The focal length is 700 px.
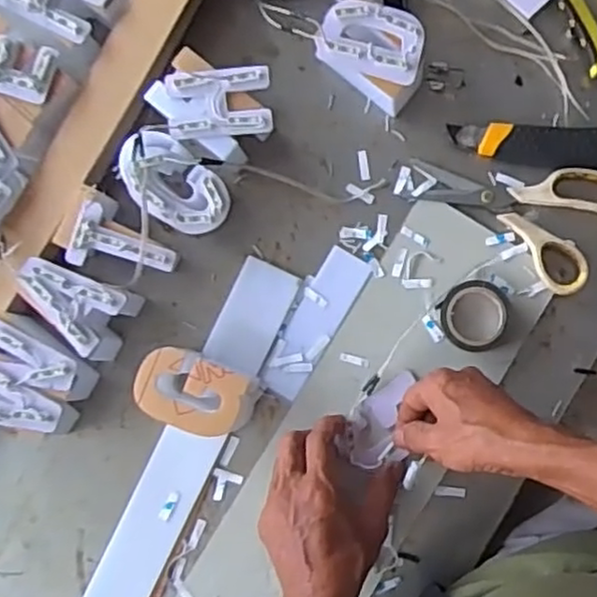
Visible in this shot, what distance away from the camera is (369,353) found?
0.58 m

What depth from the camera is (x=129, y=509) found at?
597mm

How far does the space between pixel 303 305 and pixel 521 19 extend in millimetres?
308

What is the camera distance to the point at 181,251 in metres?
0.62

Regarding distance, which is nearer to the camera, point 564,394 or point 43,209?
point 564,394

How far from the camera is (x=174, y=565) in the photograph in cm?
58.8

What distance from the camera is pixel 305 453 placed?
20.70 inches

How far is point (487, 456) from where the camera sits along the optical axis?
451 millimetres

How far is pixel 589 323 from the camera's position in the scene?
55.7cm

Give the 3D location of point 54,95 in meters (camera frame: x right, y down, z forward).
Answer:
(-0.188, -0.160, 0.616)

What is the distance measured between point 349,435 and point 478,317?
14.5 cm

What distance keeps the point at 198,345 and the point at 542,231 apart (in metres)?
0.30

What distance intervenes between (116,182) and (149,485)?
0.25 metres

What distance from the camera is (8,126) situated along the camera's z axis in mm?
618

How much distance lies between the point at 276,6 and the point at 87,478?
1.404ft

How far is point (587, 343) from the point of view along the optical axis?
0.56 meters

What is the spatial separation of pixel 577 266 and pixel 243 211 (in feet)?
0.94

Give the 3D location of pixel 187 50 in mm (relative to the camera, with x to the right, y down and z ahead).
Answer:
(-84, -200, 608)

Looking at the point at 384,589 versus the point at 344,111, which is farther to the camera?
the point at 344,111

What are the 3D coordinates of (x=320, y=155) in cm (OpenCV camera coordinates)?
(2.4, -12.1, 61.3)
